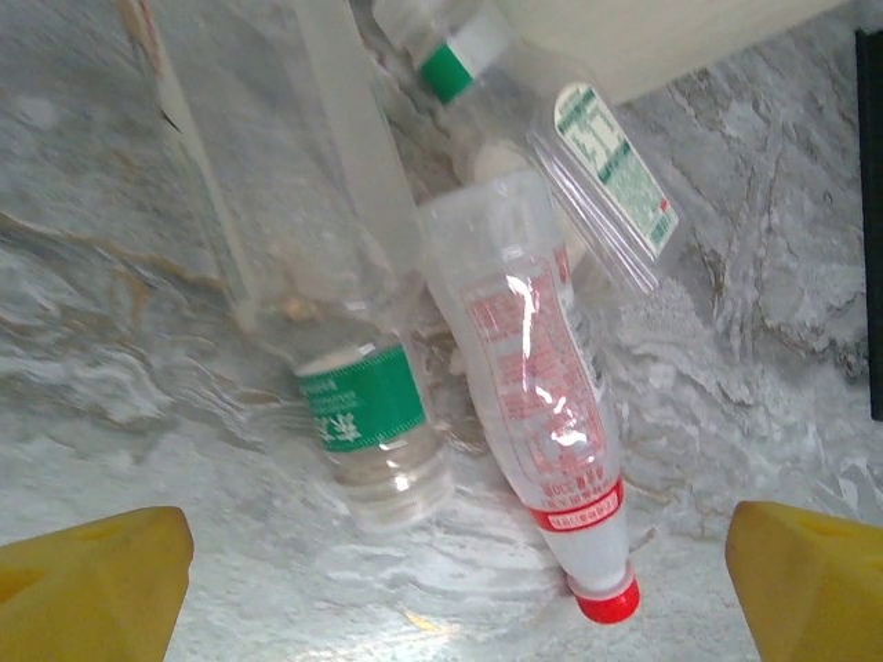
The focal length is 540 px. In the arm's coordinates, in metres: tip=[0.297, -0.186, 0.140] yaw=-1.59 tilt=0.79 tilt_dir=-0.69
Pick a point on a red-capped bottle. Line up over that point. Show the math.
Red-capped bottle: at (531, 402)
Spot straight below the gripper: (275, 468)
Gap right in the picture ≈ 0.081 m
Gap up in the picture ≈ 0.024 m
Picture right, in the arm's axes = (cos(yaw), sin(yaw)) = (cos(-1.59), sin(-1.59)) = (-0.019, -1.000)
Picture up, in the arm's axes = (-sin(yaw), cos(yaw)) = (1.000, -0.019)
Move = gap right × picture right + gap up × picture up = 0.081 × (-0.019, -1.000) + 0.024 × (1.000, -0.019) = (0.022, -0.081) m
Target = tip + move = (0.297, -0.186) + (0.022, -0.081) = (0.319, -0.267) m
Length of the move = √(0.022² + (-0.081)²) = 0.084 m
Lined up before moving (within 0.02 m)? 0.084 ≥ 0.02, so no
